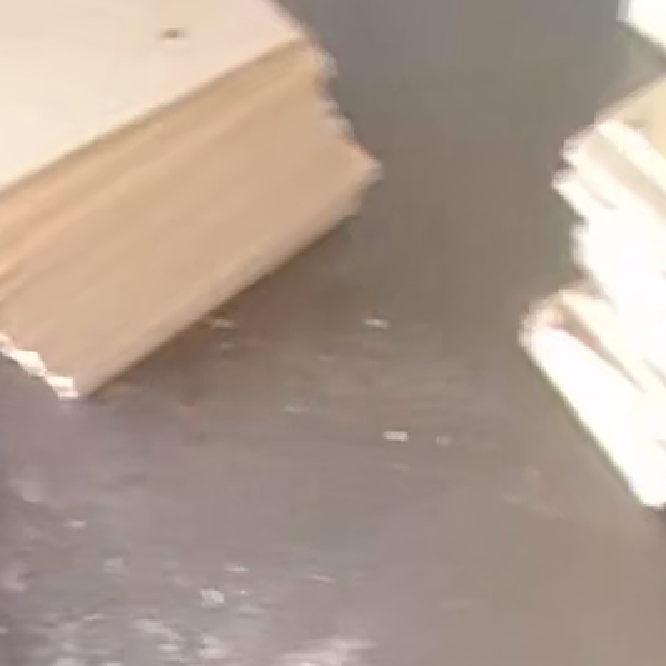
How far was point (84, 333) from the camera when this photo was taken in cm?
59.3

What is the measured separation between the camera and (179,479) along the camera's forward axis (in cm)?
62.3

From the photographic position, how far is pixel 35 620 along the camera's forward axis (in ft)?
1.920

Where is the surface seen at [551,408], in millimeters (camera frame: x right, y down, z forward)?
(108, 37, 617)

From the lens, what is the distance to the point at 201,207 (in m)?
0.566

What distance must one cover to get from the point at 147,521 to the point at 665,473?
0.813 feet

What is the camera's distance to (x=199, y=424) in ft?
2.073

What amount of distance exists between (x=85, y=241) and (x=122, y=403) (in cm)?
11.6

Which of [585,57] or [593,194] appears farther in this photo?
[585,57]

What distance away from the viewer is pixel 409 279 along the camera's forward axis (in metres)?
0.685

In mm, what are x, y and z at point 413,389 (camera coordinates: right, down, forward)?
(40, 29, 639)

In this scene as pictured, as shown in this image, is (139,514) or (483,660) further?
(139,514)

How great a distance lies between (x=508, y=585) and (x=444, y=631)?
38 millimetres

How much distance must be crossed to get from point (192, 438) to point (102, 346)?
2.53 inches

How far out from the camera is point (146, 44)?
1.929 feet

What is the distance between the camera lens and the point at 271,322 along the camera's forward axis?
26.36 inches

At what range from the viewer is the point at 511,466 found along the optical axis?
1.992ft

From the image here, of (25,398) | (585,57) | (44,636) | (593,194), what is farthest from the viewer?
(585,57)

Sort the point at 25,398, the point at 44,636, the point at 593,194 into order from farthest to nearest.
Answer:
the point at 25,398 > the point at 44,636 > the point at 593,194

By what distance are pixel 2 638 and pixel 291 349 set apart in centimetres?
19.9

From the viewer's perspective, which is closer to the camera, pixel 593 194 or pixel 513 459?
pixel 593 194

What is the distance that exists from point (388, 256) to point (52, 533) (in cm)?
22.9

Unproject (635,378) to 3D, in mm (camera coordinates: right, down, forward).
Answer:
(139, 20, 571)
